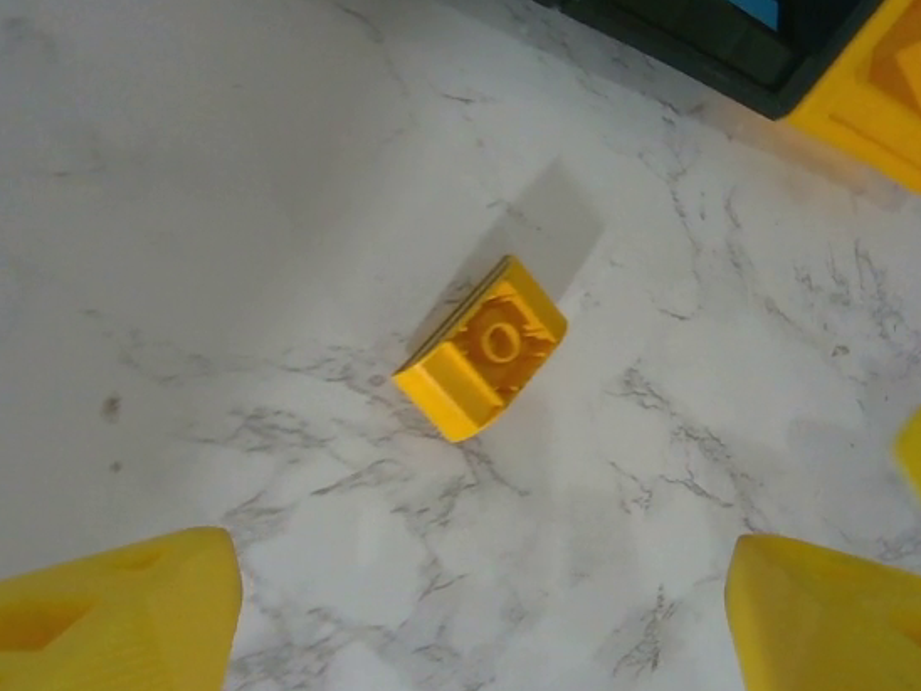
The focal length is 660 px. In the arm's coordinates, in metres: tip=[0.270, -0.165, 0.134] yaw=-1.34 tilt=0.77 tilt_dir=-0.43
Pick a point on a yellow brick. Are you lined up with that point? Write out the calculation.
Yellow brick: pixel (483, 350)
Going straight down, the gripper lands at: (277, 478)
Error right in the image ≈ 0.060 m
Error up in the image ≈ 0.041 m
Image right, in the arm's axes = (cos(yaw), sin(yaw)) = (cos(-1.34), sin(-1.34)) = (0.229, -0.973)
Image up, in the arm's axes = (-sin(yaw), cos(yaw)) = (0.973, 0.229)
Move = error right × image right + error up × image up = 0.060 × (0.229, -0.973) + 0.041 × (0.973, 0.229) = (0.054, -0.049) m
New position = tip + move = (0.270, -0.165) + (0.054, -0.049) = (0.324, -0.214) m
Length of the move = √(0.054² + (-0.049)²) = 0.073 m
Lined up (within 0.02 m)? 0.073 ≥ 0.02, so no
